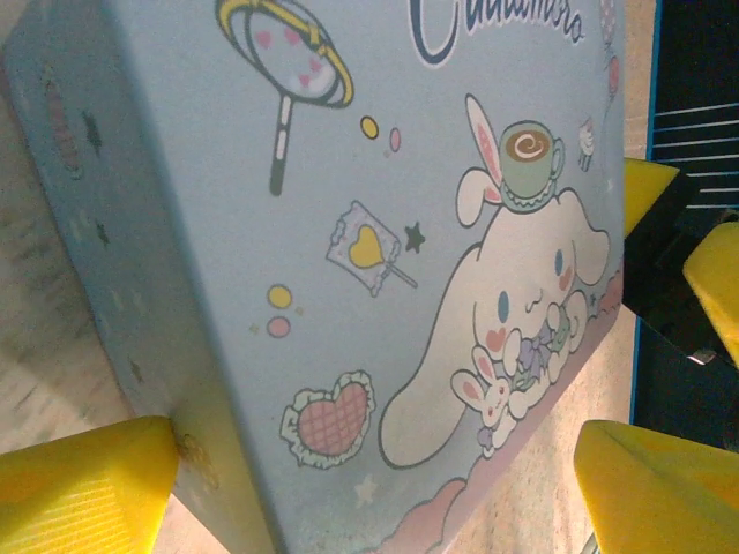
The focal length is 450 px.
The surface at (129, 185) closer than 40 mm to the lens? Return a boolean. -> False
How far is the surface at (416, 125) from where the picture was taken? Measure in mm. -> 80
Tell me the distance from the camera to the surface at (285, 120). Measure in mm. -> 61
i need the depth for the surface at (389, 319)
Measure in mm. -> 79
